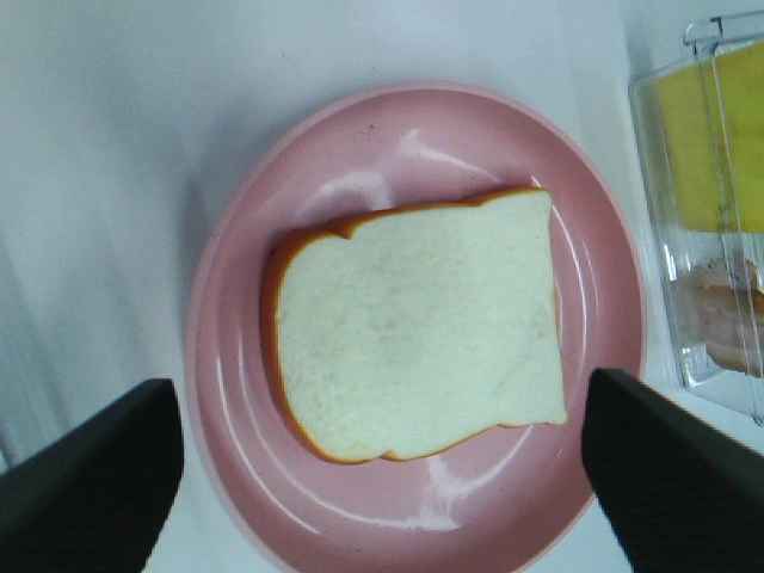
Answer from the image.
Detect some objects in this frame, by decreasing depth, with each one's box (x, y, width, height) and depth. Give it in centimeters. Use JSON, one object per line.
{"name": "brown food item", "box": [686, 260, 78, 117], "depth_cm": 29.4}
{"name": "yellow sponge", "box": [657, 42, 107, 191], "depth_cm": 29.0}
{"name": "clear plastic container", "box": [630, 11, 134, 414], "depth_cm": 28.1}
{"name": "pink plate", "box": [186, 82, 459, 491], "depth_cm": 27.6}
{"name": "white bread slice", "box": [261, 189, 306, 274], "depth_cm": 23.1}
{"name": "clear plastic container", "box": [0, 240, 70, 234], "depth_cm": 20.5}

